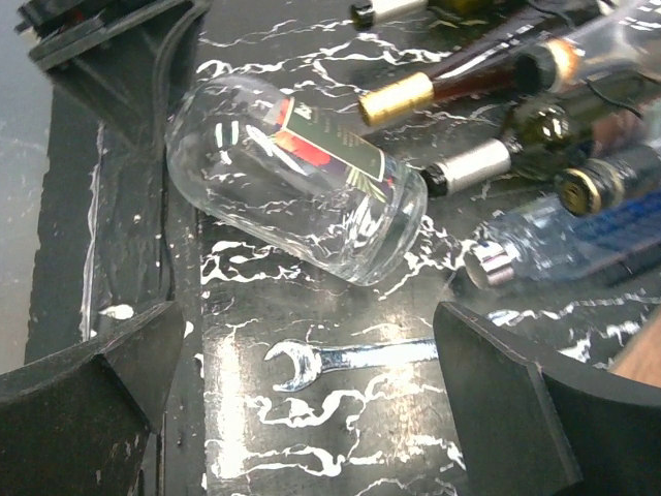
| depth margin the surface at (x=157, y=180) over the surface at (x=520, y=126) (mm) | 59 |
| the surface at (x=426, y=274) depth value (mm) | 404 |
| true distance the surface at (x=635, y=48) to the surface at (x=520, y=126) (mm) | 104 |
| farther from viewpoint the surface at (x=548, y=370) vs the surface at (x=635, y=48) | surface at (x=635, y=48) |
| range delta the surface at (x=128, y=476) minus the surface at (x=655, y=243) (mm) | -246 |
